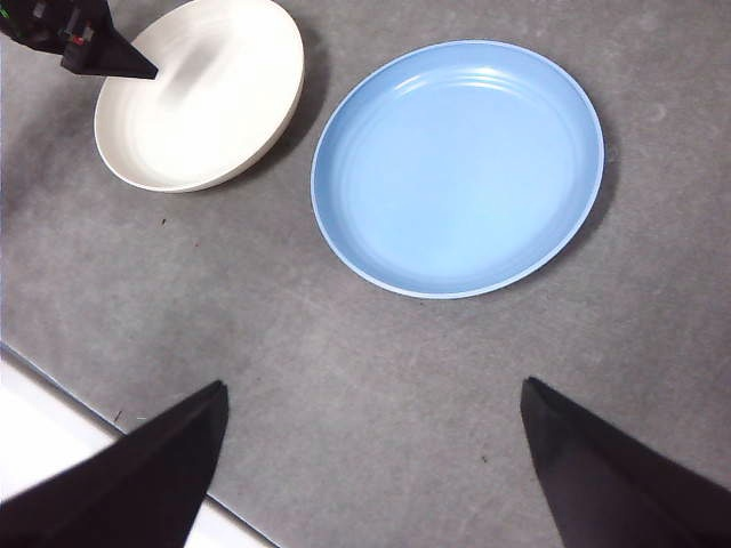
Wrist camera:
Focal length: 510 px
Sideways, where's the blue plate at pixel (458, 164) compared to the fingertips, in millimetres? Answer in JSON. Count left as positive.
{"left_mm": -60}
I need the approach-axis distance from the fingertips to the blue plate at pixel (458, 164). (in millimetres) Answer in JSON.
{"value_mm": 271}
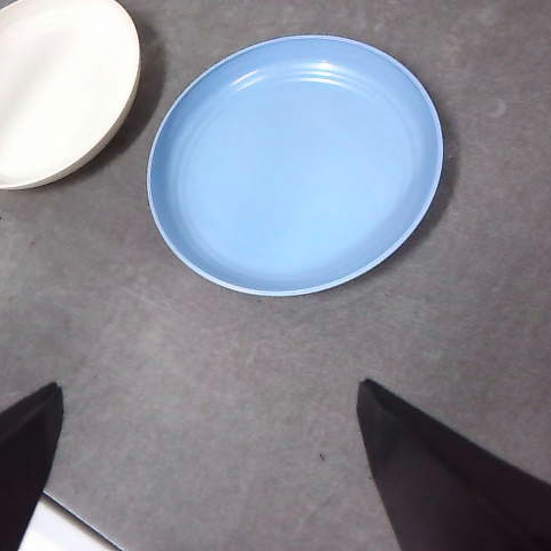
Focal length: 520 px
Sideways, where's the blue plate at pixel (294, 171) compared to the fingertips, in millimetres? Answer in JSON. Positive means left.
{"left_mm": -60}
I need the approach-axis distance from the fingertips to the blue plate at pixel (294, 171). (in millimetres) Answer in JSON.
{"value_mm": 265}
